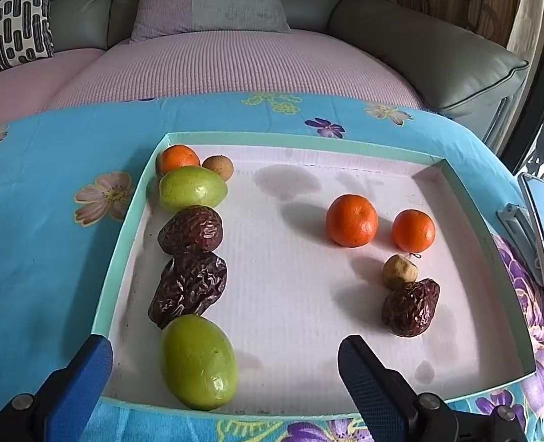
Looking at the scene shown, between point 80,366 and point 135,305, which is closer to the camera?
point 80,366

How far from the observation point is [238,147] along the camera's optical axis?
0.28 m

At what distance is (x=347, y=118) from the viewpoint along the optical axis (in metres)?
0.39

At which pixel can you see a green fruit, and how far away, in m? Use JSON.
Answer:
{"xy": [190, 187], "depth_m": 0.216}

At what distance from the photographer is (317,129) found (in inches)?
13.85

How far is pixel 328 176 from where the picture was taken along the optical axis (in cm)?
28.8

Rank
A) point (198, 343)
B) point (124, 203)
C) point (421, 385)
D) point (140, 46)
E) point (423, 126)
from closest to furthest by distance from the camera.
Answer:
point (198, 343)
point (421, 385)
point (124, 203)
point (423, 126)
point (140, 46)

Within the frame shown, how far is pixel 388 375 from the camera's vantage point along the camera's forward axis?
0.08 meters

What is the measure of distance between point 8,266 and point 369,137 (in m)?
0.40

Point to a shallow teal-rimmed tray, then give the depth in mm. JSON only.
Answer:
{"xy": [120, 261], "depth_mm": 177}

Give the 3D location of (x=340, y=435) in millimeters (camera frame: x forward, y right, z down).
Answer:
(139, 44, 118)

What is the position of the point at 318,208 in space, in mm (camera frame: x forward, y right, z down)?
(256, 39, -11)

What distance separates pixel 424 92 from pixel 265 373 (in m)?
0.60

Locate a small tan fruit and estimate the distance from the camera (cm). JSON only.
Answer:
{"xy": [399, 271], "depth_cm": 19.5}

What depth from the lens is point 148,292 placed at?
0.18 meters

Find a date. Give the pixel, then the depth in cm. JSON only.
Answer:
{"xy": [410, 307], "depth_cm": 16.7}

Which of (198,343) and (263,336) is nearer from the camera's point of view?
(198,343)

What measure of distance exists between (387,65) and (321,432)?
729 mm

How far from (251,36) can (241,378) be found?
699 millimetres

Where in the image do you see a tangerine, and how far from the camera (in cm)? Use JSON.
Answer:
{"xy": [177, 158], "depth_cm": 24.1}

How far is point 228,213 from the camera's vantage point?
240 mm

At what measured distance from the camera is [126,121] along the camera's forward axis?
0.34 m
